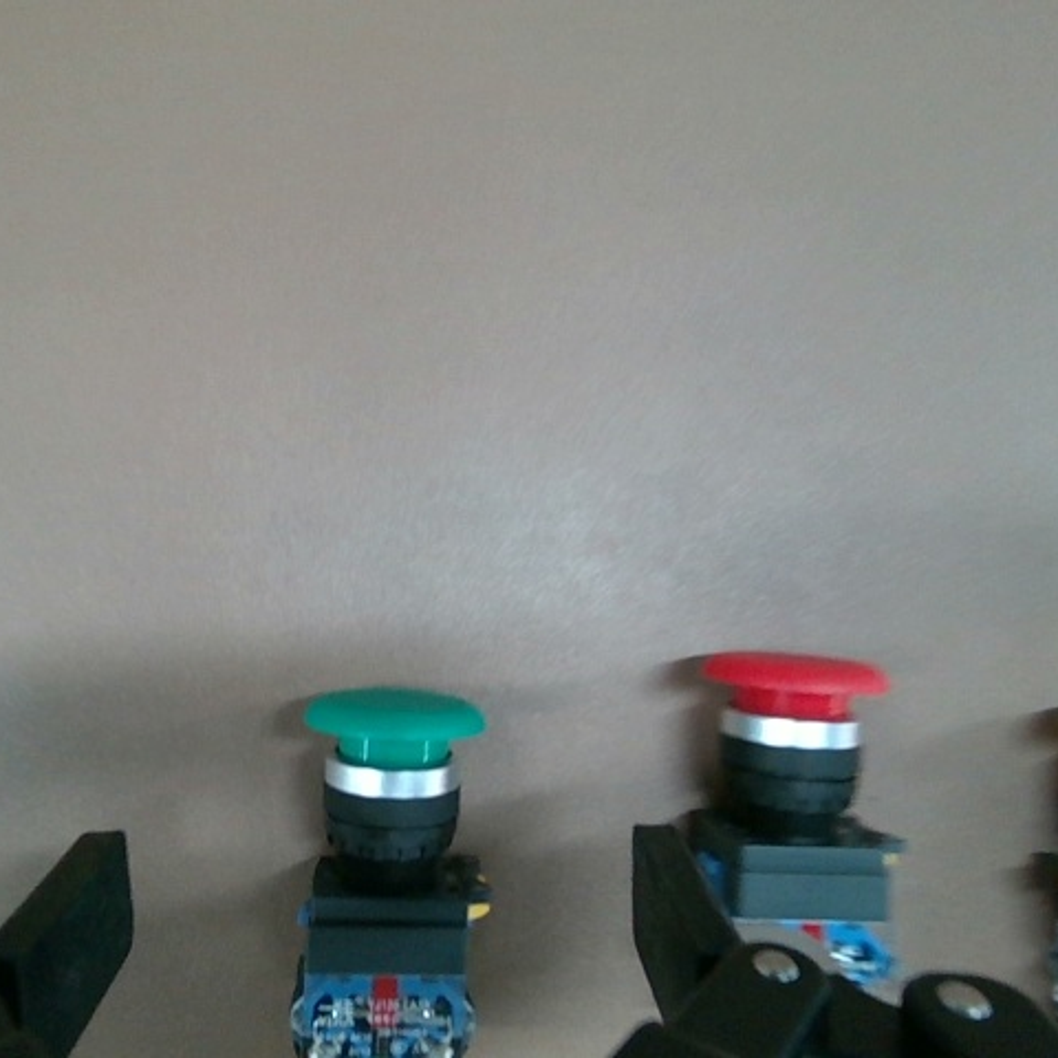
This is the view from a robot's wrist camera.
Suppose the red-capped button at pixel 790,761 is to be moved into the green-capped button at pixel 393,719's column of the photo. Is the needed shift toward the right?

no

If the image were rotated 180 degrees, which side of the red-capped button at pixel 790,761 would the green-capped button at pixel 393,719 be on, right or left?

right

